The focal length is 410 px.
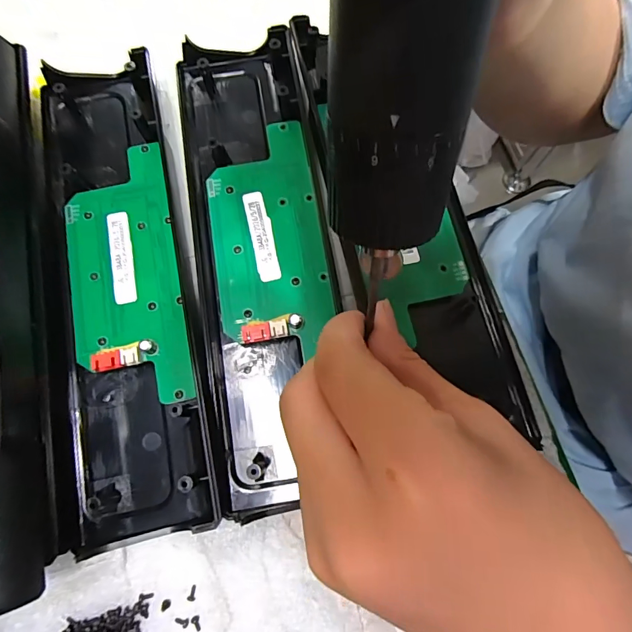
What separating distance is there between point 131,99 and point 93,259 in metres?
0.10

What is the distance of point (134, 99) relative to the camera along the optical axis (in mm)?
232

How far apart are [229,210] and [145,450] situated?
0.12 meters

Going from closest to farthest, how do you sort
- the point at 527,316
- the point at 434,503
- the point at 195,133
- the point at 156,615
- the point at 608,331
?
the point at 434,503 → the point at 156,615 → the point at 608,331 → the point at 195,133 → the point at 527,316

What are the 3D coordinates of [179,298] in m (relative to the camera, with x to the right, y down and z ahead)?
(-0.067, -0.009, 0.202)

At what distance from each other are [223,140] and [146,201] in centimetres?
5.6

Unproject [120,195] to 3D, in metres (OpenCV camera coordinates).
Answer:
(-0.102, -0.063, 0.215)

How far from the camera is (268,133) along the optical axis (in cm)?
22.4

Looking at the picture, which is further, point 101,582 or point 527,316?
point 527,316

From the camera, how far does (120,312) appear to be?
200mm

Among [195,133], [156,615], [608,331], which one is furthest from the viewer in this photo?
[195,133]

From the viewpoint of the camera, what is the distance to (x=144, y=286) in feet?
0.67

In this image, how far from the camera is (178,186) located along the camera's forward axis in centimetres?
22.8

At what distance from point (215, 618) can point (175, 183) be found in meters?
0.21

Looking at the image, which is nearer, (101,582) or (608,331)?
(101,582)

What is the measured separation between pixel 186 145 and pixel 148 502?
0.613 feet

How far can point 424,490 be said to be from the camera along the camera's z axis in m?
0.09

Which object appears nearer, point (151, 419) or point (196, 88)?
point (151, 419)

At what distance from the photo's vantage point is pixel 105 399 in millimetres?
197

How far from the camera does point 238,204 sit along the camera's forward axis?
0.21m

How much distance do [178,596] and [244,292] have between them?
0.14 metres

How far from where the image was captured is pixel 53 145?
0.23 m

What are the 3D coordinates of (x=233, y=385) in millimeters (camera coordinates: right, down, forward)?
(-39, 33, 198)
